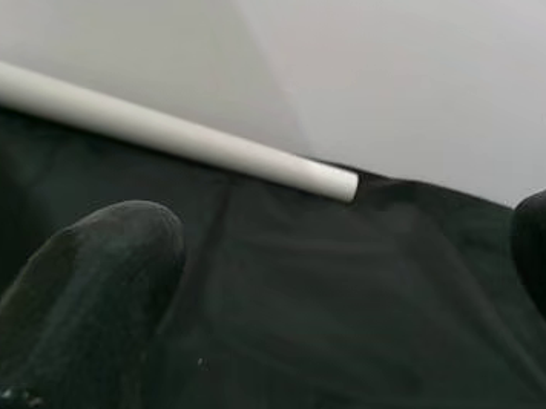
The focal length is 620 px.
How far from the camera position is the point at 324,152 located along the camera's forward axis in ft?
1.796

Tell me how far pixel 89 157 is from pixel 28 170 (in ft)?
0.182

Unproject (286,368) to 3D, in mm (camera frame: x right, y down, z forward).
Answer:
(7, 87, 339)

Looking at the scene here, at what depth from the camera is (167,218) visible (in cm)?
9.8

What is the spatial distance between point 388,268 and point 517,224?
14.79 inches

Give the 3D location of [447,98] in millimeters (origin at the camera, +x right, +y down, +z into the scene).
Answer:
(152, -93, 532)

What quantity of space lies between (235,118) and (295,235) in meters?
0.124

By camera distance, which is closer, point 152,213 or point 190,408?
point 152,213

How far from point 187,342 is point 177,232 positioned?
25.1 centimetres

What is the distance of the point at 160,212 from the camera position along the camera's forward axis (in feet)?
0.317

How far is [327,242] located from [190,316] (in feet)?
0.508

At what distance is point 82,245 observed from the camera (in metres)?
0.077

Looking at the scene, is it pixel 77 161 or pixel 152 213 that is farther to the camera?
pixel 77 161

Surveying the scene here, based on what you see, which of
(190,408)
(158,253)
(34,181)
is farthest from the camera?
(34,181)

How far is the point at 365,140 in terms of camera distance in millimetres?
543

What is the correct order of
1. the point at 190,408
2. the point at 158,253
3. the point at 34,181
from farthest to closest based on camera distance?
the point at 34,181 → the point at 190,408 → the point at 158,253

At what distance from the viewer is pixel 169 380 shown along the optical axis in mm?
306

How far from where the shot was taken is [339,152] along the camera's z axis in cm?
54.6

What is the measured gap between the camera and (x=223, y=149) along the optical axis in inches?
21.12

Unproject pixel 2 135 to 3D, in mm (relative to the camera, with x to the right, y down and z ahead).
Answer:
(-218, -56, 505)

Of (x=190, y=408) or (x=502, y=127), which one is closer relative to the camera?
(x=190, y=408)

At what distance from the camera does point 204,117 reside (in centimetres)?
54.1

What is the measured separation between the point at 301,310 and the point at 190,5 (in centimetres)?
28.0
